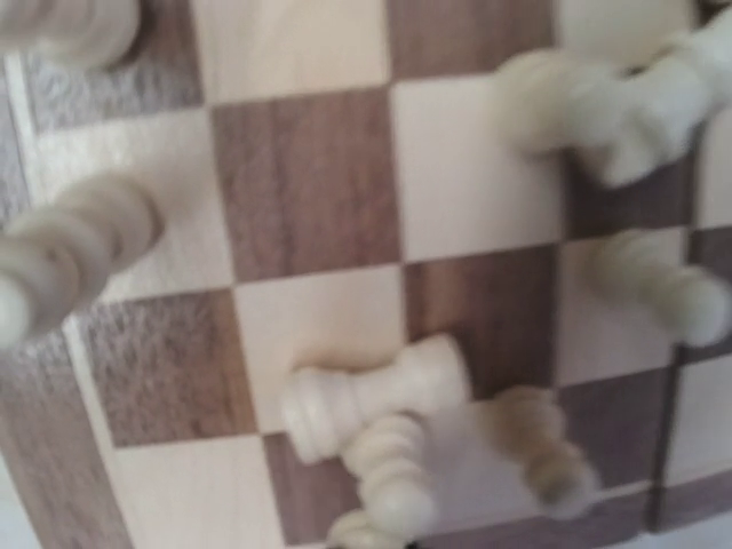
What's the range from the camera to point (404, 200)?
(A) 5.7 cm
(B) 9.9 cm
B
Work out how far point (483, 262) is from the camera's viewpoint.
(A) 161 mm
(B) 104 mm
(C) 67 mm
B
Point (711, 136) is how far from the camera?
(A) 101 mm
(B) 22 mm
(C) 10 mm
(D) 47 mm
A
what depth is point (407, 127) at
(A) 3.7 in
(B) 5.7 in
A
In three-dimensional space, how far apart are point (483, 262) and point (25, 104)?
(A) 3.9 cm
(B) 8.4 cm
B
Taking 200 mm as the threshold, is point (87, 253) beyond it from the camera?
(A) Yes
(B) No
B
